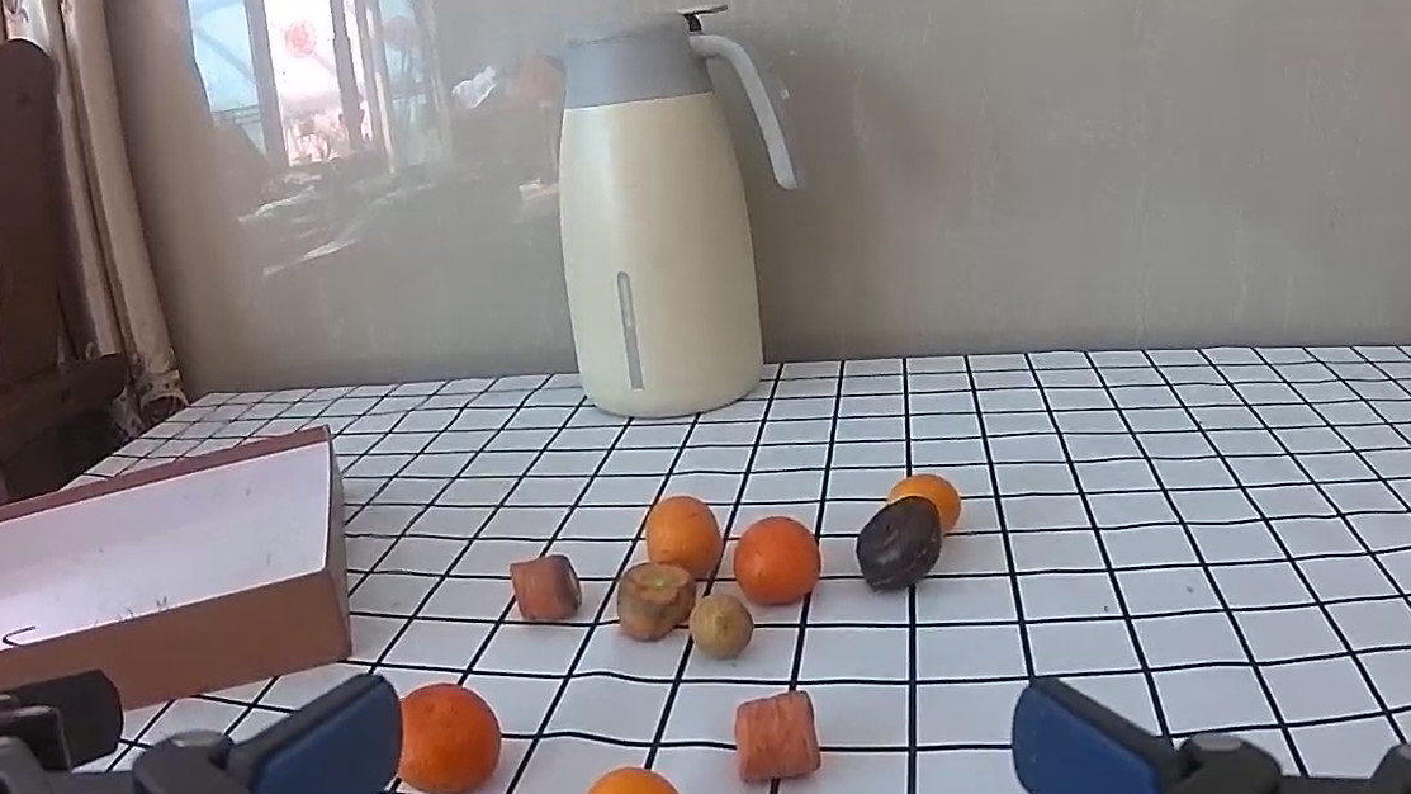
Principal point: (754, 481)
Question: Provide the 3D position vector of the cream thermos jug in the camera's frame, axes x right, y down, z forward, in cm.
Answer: (-4.0, -16.3, 59.3)

